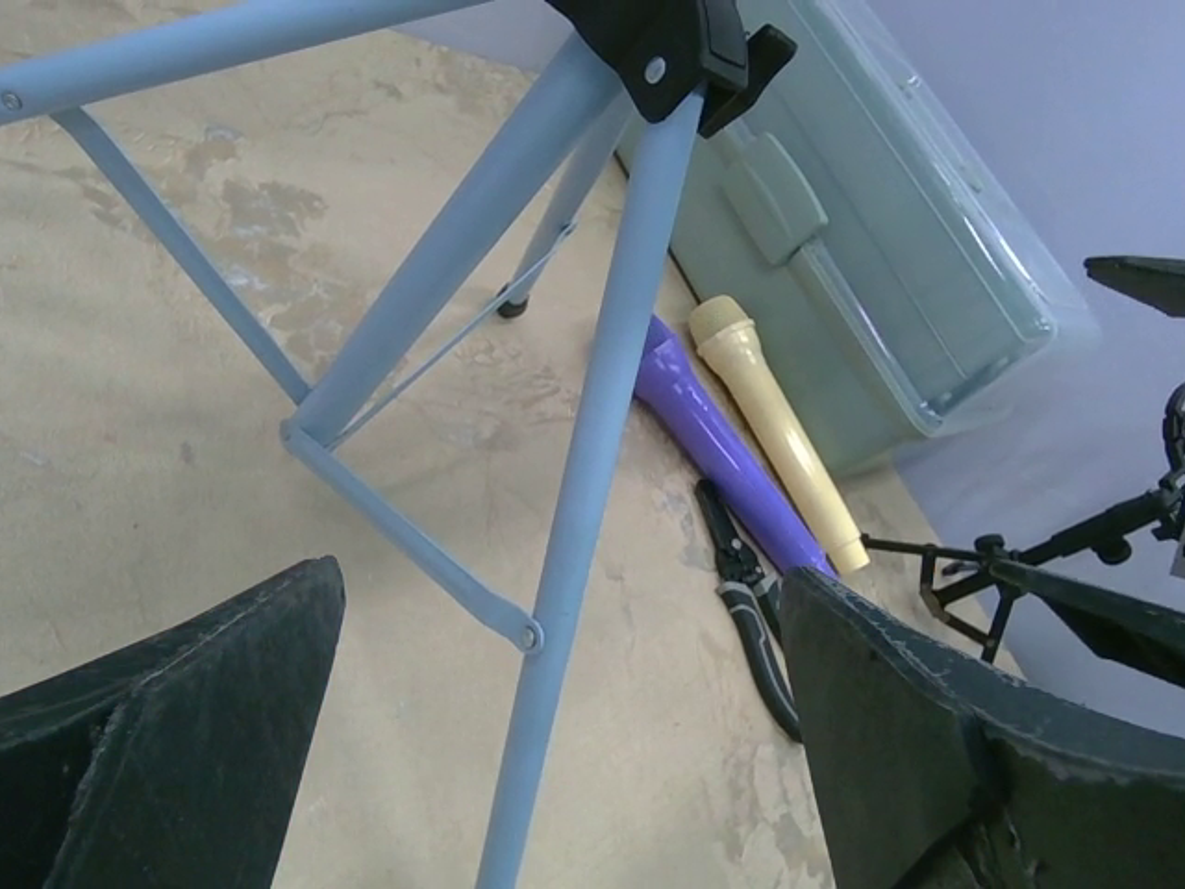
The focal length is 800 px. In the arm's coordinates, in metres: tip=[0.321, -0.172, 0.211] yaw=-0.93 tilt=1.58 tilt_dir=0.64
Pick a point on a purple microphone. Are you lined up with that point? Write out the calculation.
Purple microphone: pixel (711, 447)
Spot straight below the gripper: (228, 842)
Offset right in the image ≈ 0.229 m
Offset up in the image ≈ 0.282 m
Image right, in the arm's axes = (cos(yaw), sin(yaw)) = (cos(-0.93), sin(-0.93)) = (0.598, -0.802)
Image up, in the arm's axes = (-sin(yaw), cos(yaw)) = (0.802, 0.598)
Move = offset right × image right + offset up × image up = 0.229 × (0.598, -0.802) + 0.282 × (0.802, 0.598) = (0.363, -0.015) m
New position = tip + move = (0.321, -0.172) + (0.363, -0.015) = (0.684, -0.187) m
Length of the move = √(0.363² + (-0.015)²) = 0.363 m
Lined up (within 0.02 m)? 0.363 ≥ 0.02, so no
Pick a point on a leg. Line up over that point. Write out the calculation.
Leg: pixel (600, 465)
Spot straight below the gripper: (228, 842)
Offset right in the image ≈ 0.028 m
Offset up in the image ≈ 0.061 m
Image right, in the arm's axes = (cos(yaw), sin(yaw)) = (cos(-0.93), sin(-0.93)) = (0.598, -0.802)
Image up, in the arm's axes = (-sin(yaw), cos(yaw)) = (0.802, 0.598)
Move = offset right × image right + offset up × image up = 0.028 × (0.598, -0.802) + 0.061 × (0.802, 0.598) = (0.066, 0.014) m
New position = tip + move = (0.321, -0.172) + (0.066, 0.014) = (0.387, -0.158) m
Length of the move = √(0.066² + 0.014²) = 0.067 m
Lined up already (within 0.02 m)? 0.067 ≥ 0.02, so no
